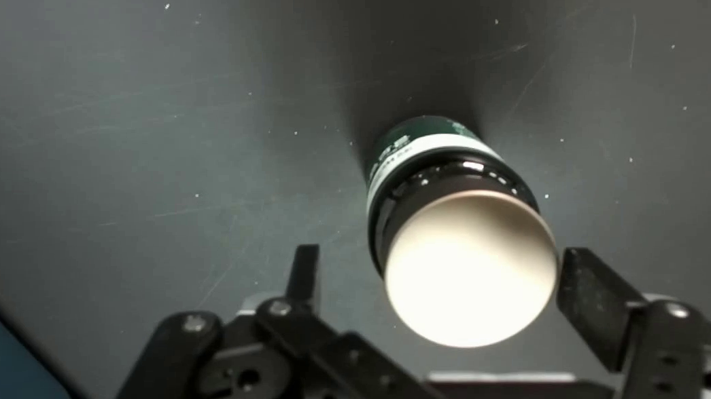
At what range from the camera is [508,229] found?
149 millimetres

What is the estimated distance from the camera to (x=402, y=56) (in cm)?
24.6

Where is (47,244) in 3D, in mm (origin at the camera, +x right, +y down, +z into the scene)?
(-175, 26, 282)

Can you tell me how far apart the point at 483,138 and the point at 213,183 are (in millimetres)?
145

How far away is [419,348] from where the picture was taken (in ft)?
0.992

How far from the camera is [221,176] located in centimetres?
26.7

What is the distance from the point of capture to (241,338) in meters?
0.112

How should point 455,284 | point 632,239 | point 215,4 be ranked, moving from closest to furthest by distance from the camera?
1. point 455,284
2. point 215,4
3. point 632,239

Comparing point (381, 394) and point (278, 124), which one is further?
point (278, 124)

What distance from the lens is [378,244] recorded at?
17.6 centimetres

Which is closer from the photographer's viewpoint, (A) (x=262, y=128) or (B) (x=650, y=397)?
(B) (x=650, y=397)

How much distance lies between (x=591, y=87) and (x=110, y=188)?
10.08 inches

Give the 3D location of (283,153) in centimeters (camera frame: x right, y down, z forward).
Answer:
(-3.8, -2.4, 26.2)

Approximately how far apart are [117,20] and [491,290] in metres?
0.213

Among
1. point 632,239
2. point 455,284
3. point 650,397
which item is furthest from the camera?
point 632,239

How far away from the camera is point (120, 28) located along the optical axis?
243 millimetres

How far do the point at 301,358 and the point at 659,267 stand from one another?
26.1cm

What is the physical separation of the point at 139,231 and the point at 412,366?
7.11 inches

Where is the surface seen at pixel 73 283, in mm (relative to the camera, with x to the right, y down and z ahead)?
(-166, 49, 290)

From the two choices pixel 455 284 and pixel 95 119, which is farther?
pixel 95 119

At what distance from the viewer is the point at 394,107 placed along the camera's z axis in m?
0.254

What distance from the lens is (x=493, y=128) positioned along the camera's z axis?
0.257m

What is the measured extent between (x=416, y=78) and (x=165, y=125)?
0.131m
